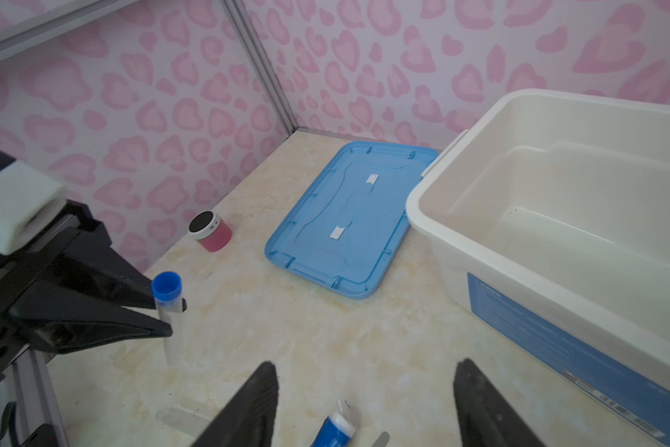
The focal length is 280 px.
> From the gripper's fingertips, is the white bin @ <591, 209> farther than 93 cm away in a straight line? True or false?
False
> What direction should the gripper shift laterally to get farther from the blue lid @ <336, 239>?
Right
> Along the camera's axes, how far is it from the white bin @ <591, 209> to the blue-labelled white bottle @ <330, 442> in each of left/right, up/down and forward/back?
32.9 cm to the left, 23.0 cm down, 6.9 cm back
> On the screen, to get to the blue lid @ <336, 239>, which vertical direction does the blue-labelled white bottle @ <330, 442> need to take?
Up
